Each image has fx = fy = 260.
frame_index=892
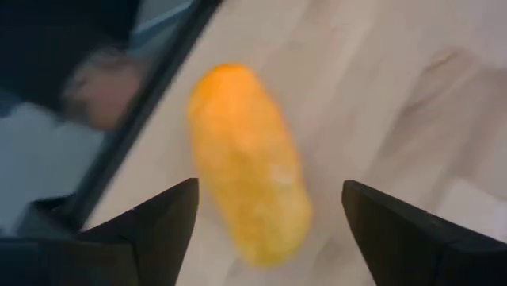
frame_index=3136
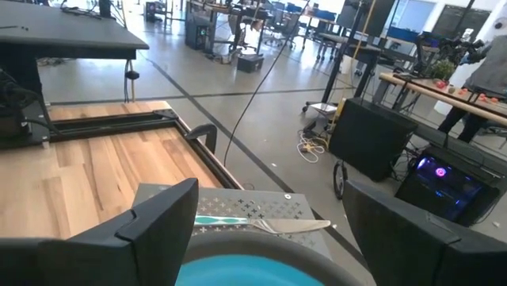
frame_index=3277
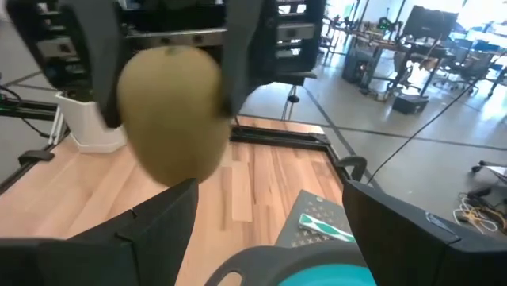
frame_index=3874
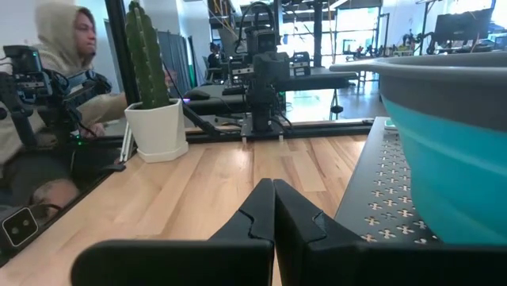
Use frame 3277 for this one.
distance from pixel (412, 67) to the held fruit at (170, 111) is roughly 548.1cm
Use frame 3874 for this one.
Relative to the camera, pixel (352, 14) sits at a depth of 504.5cm.
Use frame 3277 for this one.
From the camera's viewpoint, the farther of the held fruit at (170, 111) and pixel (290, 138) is pixel (290, 138).
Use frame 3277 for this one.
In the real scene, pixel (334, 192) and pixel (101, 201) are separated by 52.0cm, point to point.
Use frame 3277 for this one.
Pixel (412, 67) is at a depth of 454.7cm.
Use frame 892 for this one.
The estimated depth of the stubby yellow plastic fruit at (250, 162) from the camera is 13.4cm.
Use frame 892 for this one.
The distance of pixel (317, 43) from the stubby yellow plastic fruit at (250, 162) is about 10.8cm.
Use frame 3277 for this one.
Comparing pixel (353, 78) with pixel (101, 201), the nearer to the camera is pixel (101, 201).
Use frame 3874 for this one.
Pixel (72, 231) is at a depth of 40.0cm.
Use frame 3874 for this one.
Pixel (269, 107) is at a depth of 74.4cm.
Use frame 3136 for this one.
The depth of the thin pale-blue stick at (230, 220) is 30.4cm.
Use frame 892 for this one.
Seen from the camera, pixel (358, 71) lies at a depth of 18.0cm.
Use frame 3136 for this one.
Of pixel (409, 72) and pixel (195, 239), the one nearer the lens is pixel (195, 239).
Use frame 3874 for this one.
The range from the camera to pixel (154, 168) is 61.7cm.
